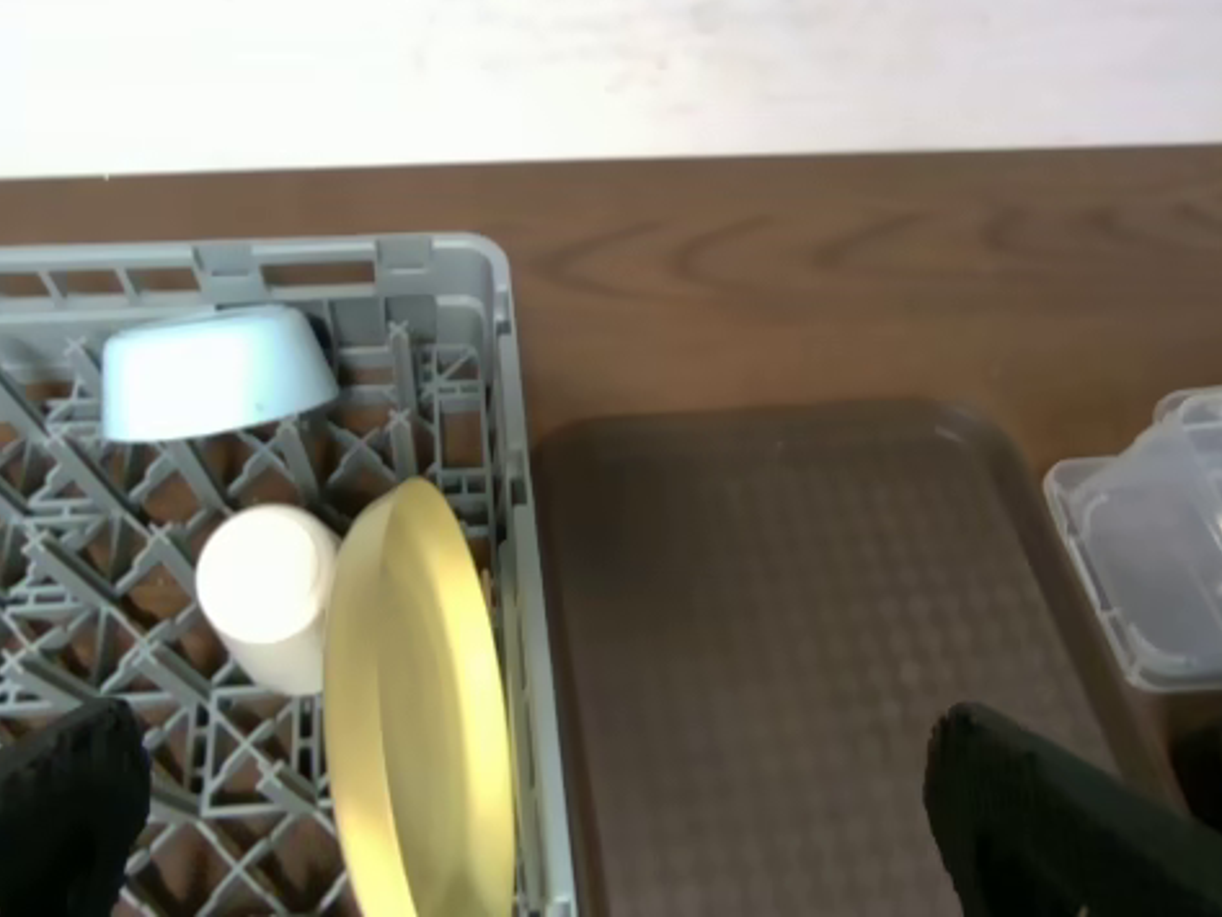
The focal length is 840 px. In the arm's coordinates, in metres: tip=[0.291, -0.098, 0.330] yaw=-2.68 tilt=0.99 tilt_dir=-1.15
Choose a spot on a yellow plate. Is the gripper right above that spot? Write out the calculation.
Yellow plate: pixel (419, 685)
Where the gripper would land: (473, 887)
Offset right in the picture ≈ -0.023 m
Offset up in the picture ≈ 0.065 m
Picture right, in the arm's axes = (cos(yaw), sin(yaw)) = (cos(-2.68), sin(-2.68)) = (-0.895, -0.445)
Picture up, in the arm's axes = (-sin(yaw), cos(yaw)) = (0.445, -0.895)
Move = offset right · picture right + offset up · picture up = -0.023 · (-0.895, -0.445) + 0.065 · (0.445, -0.895) = (0.050, -0.048) m
Goal = tip + move = (0.291, -0.098) + (0.050, -0.048) = (0.341, -0.146) m
Distance to move = √(0.050² + (-0.048)²) = 0.069 m
Lined up (within 0.02 m)? 0.069 ≥ 0.02, so no
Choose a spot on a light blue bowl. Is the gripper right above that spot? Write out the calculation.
Light blue bowl: pixel (220, 375)
Where the gripper would land: (473, 887)
Offset right in the picture ≈ -0.127 m
Offset up in the picture ≈ 0.209 m
Picture right, in the arm's axes = (cos(yaw), sin(yaw)) = (cos(-2.68), sin(-2.68)) = (-0.895, -0.445)
Picture up, in the arm's axes = (-sin(yaw), cos(yaw)) = (0.445, -0.895)
Move = offset right · picture right + offset up · picture up = -0.127 · (-0.895, -0.445) + 0.209 · (0.445, -0.895) = (0.207, -0.131) m
Goal = tip + move = (0.291, -0.098) + (0.207, -0.131) = (0.498, -0.229) m
Distance to move = √(0.207² + (-0.131)²) = 0.245 m
Lined up (within 0.02 m)? 0.245 ≥ 0.02, so no
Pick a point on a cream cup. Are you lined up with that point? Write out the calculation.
Cream cup: pixel (269, 595)
Where the gripper would land: (473, 887)
Offset right in the picture ≈ -0.086 m
Offset up in the picture ≈ 0.101 m
Picture right, in the arm's axes = (cos(yaw), sin(yaw)) = (cos(-2.68), sin(-2.68)) = (-0.895, -0.445)
Picture up, in the arm's axes = (-sin(yaw), cos(yaw)) = (0.445, -0.895)
Move = offset right · picture right + offset up · picture up = -0.086 · (-0.895, -0.445) + 0.101 · (0.445, -0.895) = (0.122, -0.052) m
Goal = tip + move = (0.291, -0.098) + (0.122, -0.052) = (0.413, -0.150) m
Distance to move = √(0.122² + (-0.052)²) = 0.133 m
Lined up (within 0.02 m)? 0.133 ≥ 0.02, so no
